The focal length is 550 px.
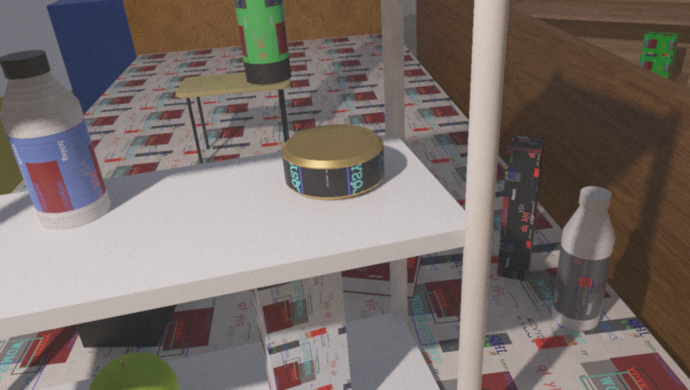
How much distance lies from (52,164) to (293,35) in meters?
1.728

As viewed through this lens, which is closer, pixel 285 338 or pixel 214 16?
pixel 285 338

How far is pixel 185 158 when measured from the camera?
3.768ft

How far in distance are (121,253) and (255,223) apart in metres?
0.097

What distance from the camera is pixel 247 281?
0.367 meters

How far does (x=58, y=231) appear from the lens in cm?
42.5

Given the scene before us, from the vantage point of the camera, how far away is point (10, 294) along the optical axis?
1.174 ft

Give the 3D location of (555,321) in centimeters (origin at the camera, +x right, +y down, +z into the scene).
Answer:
(24.9, 15.0, 65.3)

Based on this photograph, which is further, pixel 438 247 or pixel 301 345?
pixel 301 345

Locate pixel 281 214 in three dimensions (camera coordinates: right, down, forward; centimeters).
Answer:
(-4.9, 1.5, 42.7)

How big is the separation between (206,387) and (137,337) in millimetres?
128

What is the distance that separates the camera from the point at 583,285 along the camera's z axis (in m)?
0.607

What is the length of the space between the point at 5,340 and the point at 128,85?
3.689ft

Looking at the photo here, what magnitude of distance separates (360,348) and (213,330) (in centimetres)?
19.0

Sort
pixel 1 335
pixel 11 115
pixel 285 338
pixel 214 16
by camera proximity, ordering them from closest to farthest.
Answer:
pixel 1 335 → pixel 11 115 → pixel 285 338 → pixel 214 16

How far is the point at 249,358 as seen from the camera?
0.611 m

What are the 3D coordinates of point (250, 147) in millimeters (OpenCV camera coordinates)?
(-203, -102, 1180)

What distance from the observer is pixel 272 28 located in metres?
0.998

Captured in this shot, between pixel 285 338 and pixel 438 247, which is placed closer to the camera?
pixel 438 247

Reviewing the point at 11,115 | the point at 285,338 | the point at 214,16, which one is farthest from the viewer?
the point at 214,16

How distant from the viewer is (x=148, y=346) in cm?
65.9

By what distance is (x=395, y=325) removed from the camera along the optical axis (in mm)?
643

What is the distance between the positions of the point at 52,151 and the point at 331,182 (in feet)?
0.671
